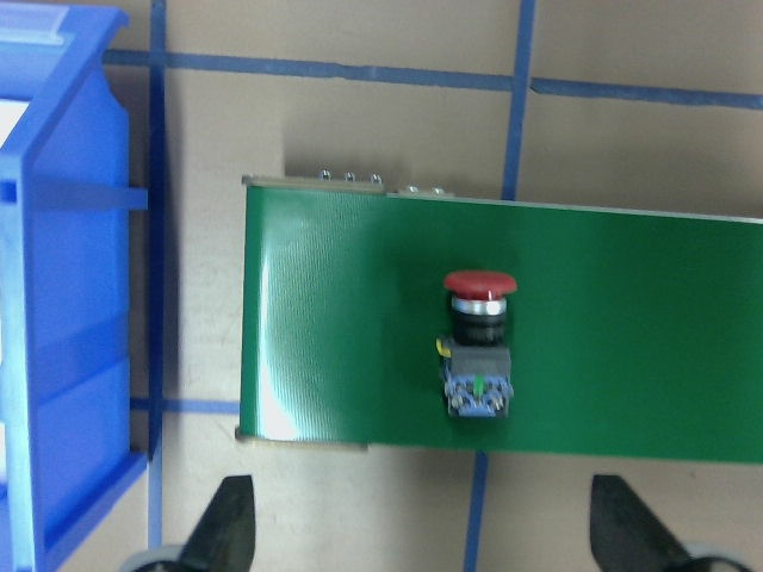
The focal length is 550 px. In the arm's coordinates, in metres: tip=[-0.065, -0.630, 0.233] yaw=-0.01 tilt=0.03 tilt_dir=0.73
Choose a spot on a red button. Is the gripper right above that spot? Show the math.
Red button: at (470, 285)
Going straight down, the gripper lands at: (401, 360)
Error right in the picture ≈ 0.039 m
Error up in the picture ≈ 0.044 m
Picture right, in the arm's axes = (cos(yaw), sin(yaw)) = (cos(-0.01), sin(-0.01)) = (1.000, -0.010)
Picture up, in the arm's axes = (-sin(yaw), cos(yaw)) = (0.010, 1.000)
Move = error right · picture right + error up · picture up = 0.039 · (1.000, -0.010) + 0.044 · (0.010, 1.000) = (0.039, 0.044) m
New position = tip + move = (-0.065, -0.630) + (0.039, 0.044) = (-0.026, -0.586) m
Distance to move = √(0.039² + 0.044²) = 0.059 m
Lined up (within 0.02 m)? 0.059 ≥ 0.02, so no
